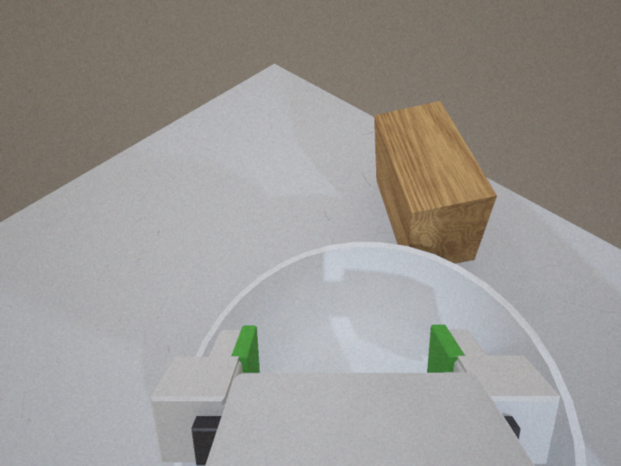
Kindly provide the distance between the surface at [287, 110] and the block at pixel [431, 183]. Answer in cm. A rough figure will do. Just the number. 18
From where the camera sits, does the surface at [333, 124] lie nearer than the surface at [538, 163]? yes
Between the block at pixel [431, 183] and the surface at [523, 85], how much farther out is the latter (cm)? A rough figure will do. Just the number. 106
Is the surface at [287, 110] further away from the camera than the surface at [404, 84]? no
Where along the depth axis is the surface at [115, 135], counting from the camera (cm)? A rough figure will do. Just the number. 147
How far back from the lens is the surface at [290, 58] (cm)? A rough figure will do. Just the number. 160
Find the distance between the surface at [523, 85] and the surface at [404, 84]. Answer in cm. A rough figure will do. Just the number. 39
